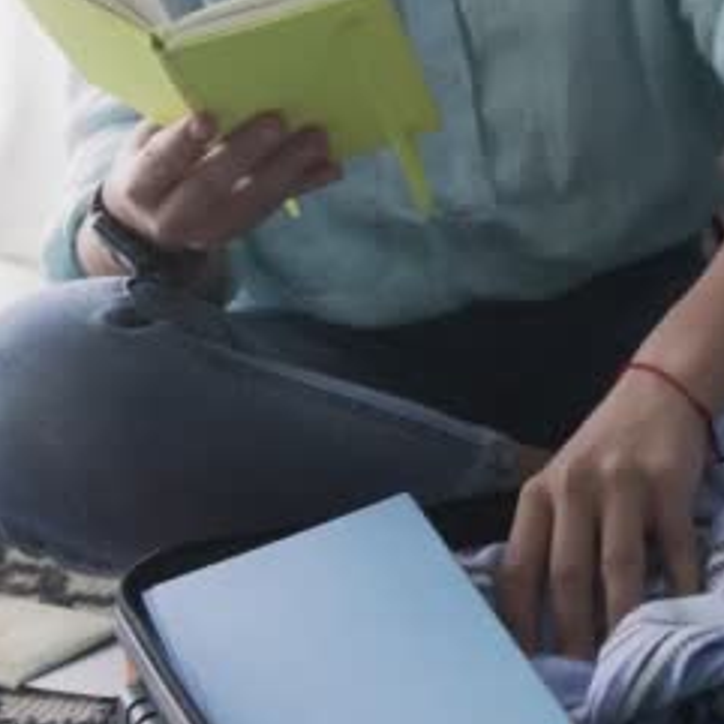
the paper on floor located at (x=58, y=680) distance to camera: 1.74 metres
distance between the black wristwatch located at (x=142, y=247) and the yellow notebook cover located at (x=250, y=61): 0.19 metres
